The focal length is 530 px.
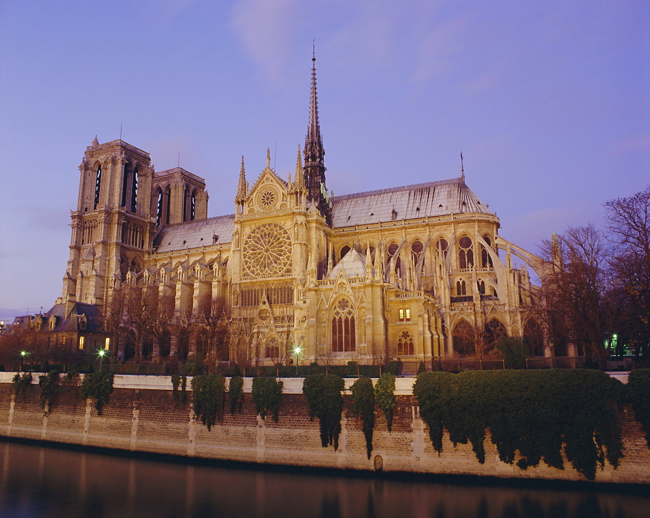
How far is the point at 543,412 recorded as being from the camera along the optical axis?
24.5 meters

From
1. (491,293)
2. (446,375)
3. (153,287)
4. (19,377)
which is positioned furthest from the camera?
(153,287)

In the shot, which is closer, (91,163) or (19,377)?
(19,377)

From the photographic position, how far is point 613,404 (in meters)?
24.1

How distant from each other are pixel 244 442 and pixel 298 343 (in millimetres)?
13178

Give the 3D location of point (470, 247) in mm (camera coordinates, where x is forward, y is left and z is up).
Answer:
(57094, -15614, 1223)

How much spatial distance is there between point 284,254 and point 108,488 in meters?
33.6

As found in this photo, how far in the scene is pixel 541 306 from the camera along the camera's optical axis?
40688 mm

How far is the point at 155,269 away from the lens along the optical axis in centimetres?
7550

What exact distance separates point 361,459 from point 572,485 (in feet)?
32.4

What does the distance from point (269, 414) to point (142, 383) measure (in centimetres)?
981

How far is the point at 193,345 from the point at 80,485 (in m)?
27.0

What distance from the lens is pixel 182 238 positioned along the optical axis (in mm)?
78750

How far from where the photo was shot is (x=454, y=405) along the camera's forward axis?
26078 millimetres

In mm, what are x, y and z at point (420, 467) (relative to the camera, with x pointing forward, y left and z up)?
(26250, -4706, -10295)

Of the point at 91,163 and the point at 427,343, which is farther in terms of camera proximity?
the point at 91,163

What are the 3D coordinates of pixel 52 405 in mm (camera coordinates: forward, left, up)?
(38188, 19602, -10537)

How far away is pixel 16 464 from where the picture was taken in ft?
104

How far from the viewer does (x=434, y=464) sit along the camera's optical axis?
85.5 ft

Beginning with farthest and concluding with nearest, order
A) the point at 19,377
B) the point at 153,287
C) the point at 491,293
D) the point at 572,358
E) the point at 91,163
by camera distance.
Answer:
the point at 91,163 > the point at 153,287 > the point at 491,293 > the point at 19,377 > the point at 572,358

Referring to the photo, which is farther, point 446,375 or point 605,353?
point 605,353

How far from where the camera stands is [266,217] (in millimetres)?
59219

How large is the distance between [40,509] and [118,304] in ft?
115
